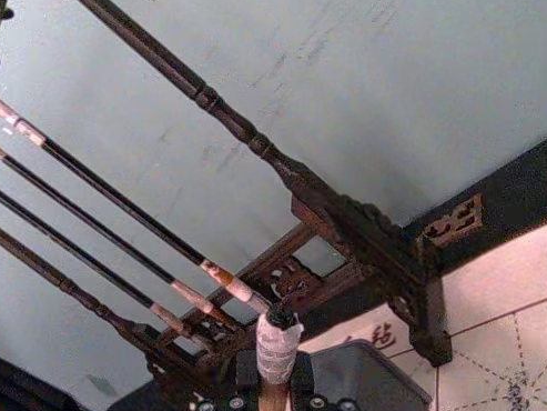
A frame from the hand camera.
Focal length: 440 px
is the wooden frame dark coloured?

Yes, dark brown

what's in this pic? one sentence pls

A tilted view of a dark carved wooden rack with several long thin dark rods beside a pale wall, with a white-wrapped, dark-tipped object at the bottom.

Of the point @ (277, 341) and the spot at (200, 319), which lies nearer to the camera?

The point @ (277, 341).

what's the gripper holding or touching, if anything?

Looks like a white-wrapped stick with a dark tip

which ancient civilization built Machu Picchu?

The Inca built Machu Picchu in the 15th century.

